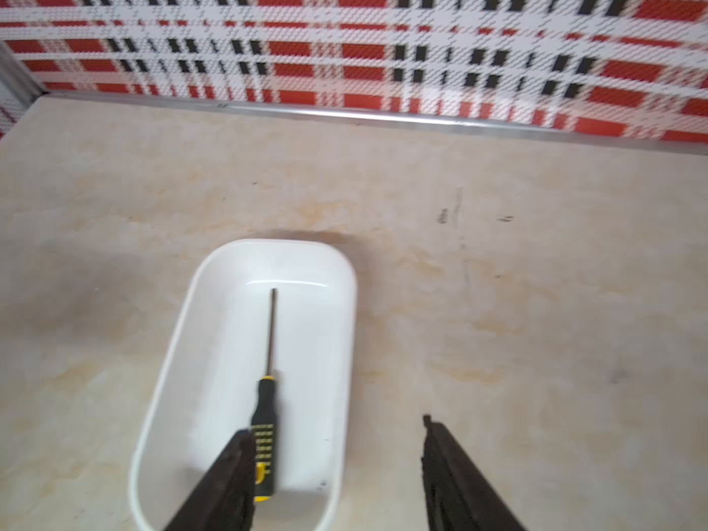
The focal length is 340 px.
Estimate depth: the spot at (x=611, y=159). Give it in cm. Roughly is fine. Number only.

49

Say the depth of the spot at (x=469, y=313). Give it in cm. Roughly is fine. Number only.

38

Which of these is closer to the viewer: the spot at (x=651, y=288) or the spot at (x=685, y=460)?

spot at (x=685, y=460)

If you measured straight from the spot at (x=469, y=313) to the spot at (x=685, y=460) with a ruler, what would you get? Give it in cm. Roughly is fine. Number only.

20

